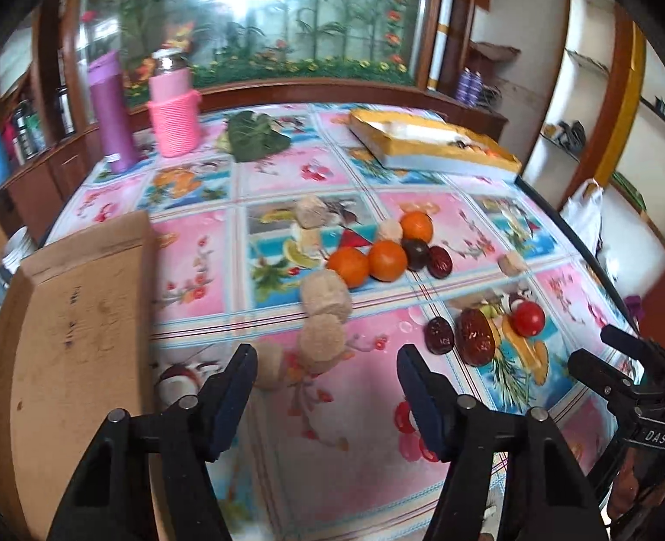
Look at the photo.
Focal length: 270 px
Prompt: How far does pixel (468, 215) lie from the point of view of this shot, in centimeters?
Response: Approximately 29.6 centimeters.

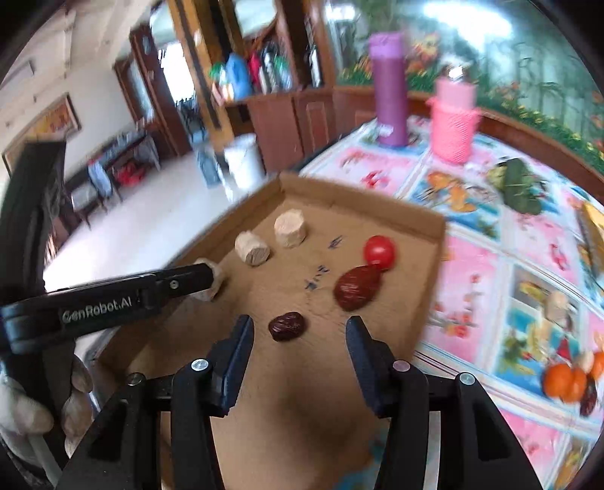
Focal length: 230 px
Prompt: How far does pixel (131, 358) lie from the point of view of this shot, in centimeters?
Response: Approximately 17.2 centimeters.

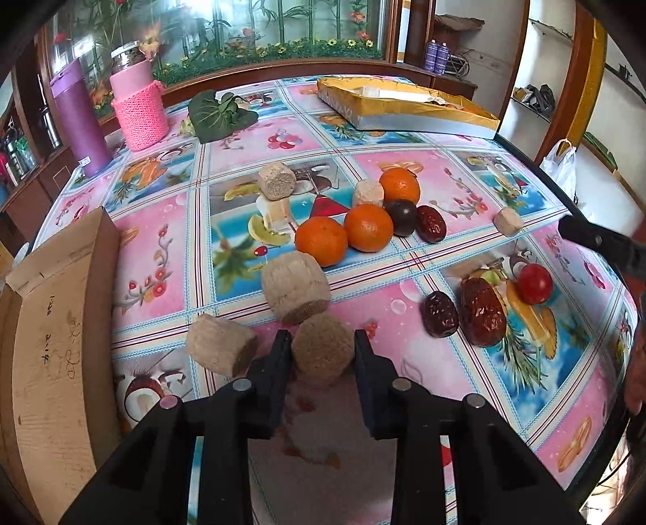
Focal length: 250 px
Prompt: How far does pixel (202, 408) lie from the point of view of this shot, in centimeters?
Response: Approximately 6.6 centimeters.

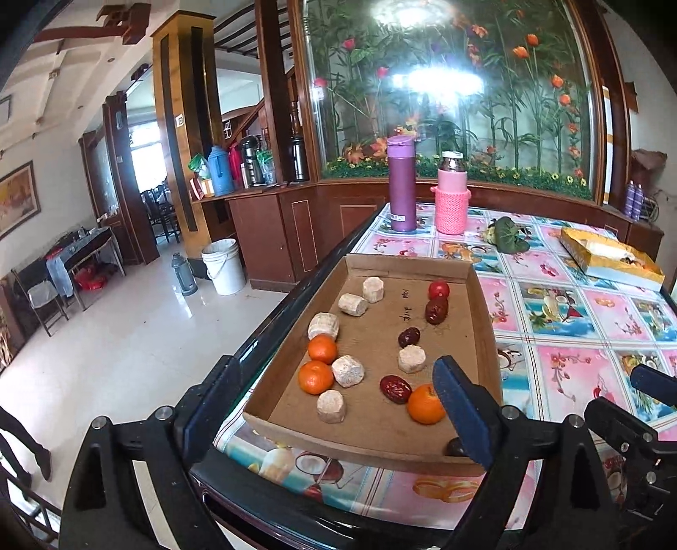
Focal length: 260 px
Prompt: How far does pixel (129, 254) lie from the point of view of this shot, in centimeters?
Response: Approximately 286.3 centimeters.

